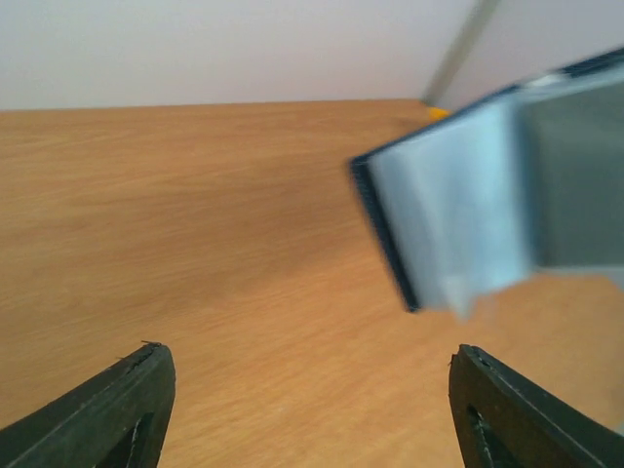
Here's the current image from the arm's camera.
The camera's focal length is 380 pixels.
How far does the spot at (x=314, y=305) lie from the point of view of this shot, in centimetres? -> 45.2 cm.
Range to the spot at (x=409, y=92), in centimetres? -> 90.6 cm.
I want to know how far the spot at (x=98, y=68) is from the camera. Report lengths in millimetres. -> 528 mm.
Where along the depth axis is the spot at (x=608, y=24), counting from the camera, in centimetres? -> 64.3 cm.
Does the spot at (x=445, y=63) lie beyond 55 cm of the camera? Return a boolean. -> True
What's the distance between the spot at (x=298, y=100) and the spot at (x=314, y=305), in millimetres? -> 462 mm.
